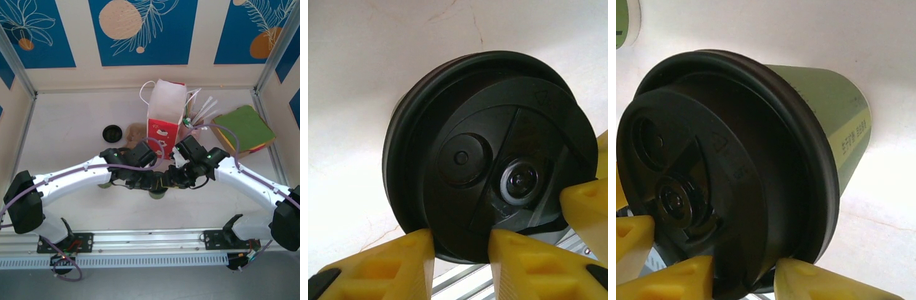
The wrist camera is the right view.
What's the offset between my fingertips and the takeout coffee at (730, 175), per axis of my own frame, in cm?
Shift 0.5 cm left, 3.7 cm up and 0.3 cm back.
